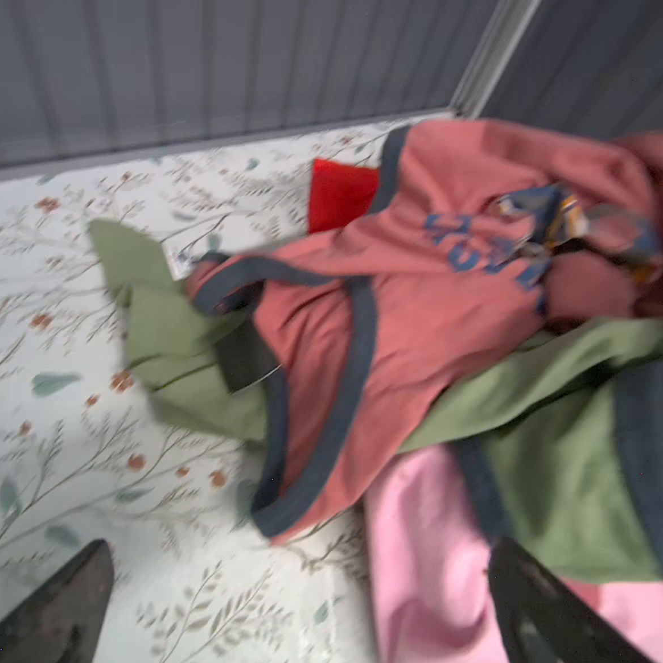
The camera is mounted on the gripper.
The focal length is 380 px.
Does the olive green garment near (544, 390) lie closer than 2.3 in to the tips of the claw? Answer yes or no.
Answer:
no
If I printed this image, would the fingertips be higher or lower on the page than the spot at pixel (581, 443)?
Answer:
The fingertips are lower in the image.
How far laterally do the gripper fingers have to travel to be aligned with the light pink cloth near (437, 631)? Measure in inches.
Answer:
Something like 2.9 in right.
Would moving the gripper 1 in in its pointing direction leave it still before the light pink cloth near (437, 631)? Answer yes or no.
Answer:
yes
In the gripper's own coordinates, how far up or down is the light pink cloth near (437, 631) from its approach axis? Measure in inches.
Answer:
Move 4.9 in down.
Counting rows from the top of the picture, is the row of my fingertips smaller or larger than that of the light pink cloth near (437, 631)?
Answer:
The row number is smaller for the fingertips.
